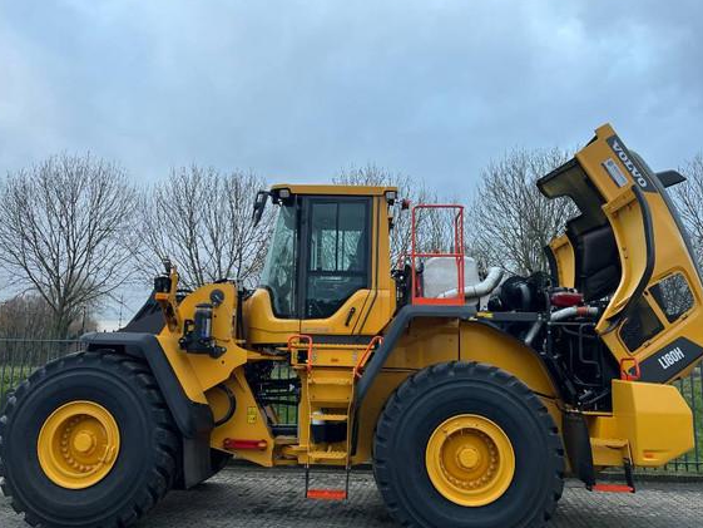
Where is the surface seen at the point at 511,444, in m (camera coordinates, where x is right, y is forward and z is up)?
(1.35, 5.23, -1.52)

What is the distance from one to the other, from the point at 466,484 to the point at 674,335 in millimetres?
2404

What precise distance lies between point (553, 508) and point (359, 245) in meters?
2.90

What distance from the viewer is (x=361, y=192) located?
244 inches

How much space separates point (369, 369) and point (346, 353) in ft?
1.52

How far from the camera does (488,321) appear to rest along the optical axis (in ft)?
19.6

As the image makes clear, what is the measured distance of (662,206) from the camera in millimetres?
5923

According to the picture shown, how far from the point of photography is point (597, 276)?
6612 mm

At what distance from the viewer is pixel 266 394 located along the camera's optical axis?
6.71 meters

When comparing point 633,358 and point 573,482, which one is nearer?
point 633,358

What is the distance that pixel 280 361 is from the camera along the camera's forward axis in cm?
630

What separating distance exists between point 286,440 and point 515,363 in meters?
2.38

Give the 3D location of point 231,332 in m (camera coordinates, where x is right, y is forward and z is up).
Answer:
(-1.17, 6.04, -0.67)

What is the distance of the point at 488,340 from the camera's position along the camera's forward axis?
6.11 metres

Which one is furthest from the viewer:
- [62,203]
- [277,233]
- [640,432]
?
[62,203]

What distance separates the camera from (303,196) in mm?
6250

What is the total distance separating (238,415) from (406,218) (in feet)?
37.2

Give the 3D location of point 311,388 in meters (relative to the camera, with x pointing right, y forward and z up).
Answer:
(-0.38, 5.89, -1.18)

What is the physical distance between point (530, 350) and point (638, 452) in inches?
50.0

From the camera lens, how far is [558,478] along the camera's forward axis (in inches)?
202

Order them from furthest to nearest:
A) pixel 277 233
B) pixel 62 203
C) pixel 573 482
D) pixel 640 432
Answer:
1. pixel 62 203
2. pixel 573 482
3. pixel 277 233
4. pixel 640 432

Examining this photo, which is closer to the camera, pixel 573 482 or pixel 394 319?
pixel 394 319
